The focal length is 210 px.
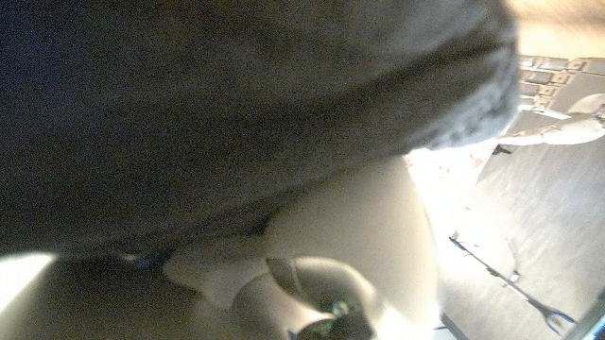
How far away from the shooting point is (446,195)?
38.38 inches

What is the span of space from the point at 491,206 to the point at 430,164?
1.074m

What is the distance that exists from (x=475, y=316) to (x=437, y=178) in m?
1.372

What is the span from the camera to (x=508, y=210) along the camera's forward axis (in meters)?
1.493

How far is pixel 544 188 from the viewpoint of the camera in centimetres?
140.9

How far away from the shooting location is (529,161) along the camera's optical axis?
1.444m

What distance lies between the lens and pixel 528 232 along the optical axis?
1.444 metres

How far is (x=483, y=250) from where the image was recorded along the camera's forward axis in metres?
1.556

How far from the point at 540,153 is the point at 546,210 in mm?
353

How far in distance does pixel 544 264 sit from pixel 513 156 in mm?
690

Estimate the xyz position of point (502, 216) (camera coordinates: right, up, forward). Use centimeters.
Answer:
(146.4, -27.8, 150.7)

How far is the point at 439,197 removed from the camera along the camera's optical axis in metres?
0.974

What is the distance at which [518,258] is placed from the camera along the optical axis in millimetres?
1466

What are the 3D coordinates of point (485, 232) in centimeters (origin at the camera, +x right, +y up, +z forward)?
(138.0, -39.6, 155.0)

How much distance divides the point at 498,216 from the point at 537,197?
23.9 cm

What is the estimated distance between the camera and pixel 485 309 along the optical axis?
1.556m

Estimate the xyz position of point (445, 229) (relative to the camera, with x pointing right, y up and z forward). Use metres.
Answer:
(0.755, -0.262, 1.076)
